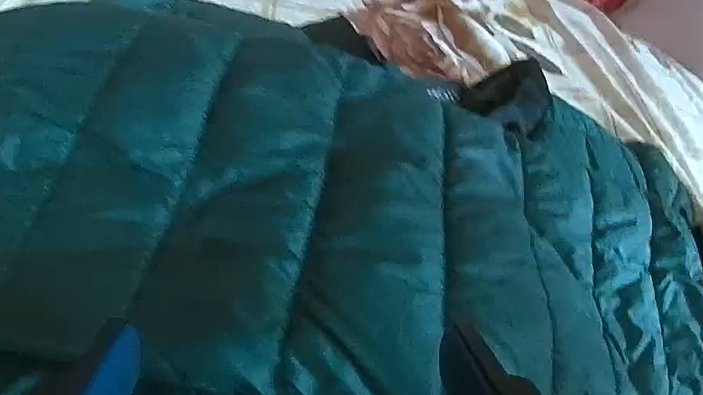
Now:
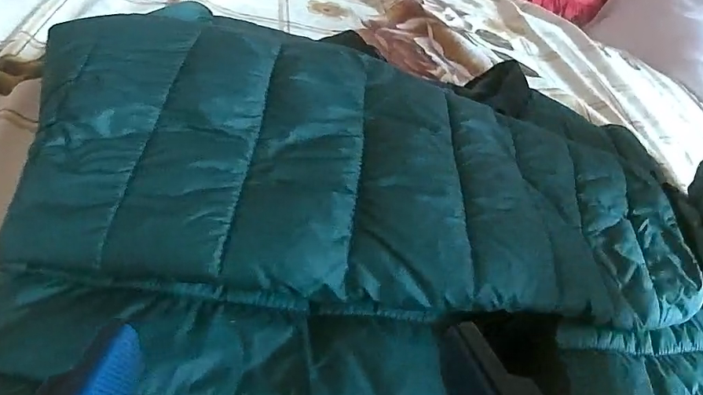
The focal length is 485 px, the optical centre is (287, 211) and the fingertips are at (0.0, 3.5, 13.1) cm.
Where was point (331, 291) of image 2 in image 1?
[255, 390]
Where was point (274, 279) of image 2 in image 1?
[184, 375]
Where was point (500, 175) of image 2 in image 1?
[499, 228]
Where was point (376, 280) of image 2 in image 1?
[313, 379]
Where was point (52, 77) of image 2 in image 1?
out of view
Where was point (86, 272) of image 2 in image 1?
out of view
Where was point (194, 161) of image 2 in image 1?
[104, 209]
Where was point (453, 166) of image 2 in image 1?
[438, 217]
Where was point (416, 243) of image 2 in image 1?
[371, 332]
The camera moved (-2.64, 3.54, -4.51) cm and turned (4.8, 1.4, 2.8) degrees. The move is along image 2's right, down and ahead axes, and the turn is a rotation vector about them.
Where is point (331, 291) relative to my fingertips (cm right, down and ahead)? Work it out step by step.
Match in image 1: (255, 390)
Lens distortion: small
Corrected for the turn = (255, 390) rotated by (-4.8, -1.4, -2.8) degrees = (252, 440)
Shift in y = 440 − 291 = 149 px
Pixels from centre = 440 − 211 = 229 px
Depth = (focal length × move down − pixels from centre × move ahead) ÷ shift = (485 × 3.54 − 229 × (-4.51)) ÷ 149 = (1716.9 − (-1032.79)) ÷ 149 = 2749.69 ÷ 149 = 18.5 cm
Right of the camera = (x − centre x) × depth ÷ focal length = (331 − 287) × 18.5 ÷ 485 = 1.7 cm
Down from the camera = (y − centre y) × depth ÷ focal length = (291 − 211) × 18.5 ÷ 485 = 3.1 cm
Offset = (right, down, depth) − fingertips = (1.7, 3.1, 18.5) − (0.0, 3.5, 13.1) = (1.7, -0.4, 5.4) cm
Between the fingers? no
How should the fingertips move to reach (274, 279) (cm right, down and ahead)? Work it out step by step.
Match in image 1: (184, 375)
Lens distortion: small
Corrected for the turn = (184, 375) rotated by (-4.8, -1.4, -2.8) degrees = (177, 428)
Shift in y = 428 − 279 = 149 px
Pixels from centre = 428 − 211 = 217 px
Depth = (focal length × move down − pixels from centre × move ahead) ÷ shift = (485 × 3.54 − 217 × (-4.51)) ÷ 149 = (1716.9 − (-978.67)) ÷ 149 = 2695.57 ÷ 149 = 18.1 cm
Right of the camera = (x − centre x) × depth ÷ focal length = (274 − 287) × 18.1 ÷ 485 = -0.5 cm
Down from the camera = (y − centre y) × depth ÷ focal length = (279 − 211) × 18.1 ÷ 485 = 2.5 cm
Offset = (right, down, depth) − fingertips = (-0.5, 2.5, 18.1) − (0.0, 3.5, 13.1) = (-0.5, -1.0, 5.0) cm
Between the fingers? no
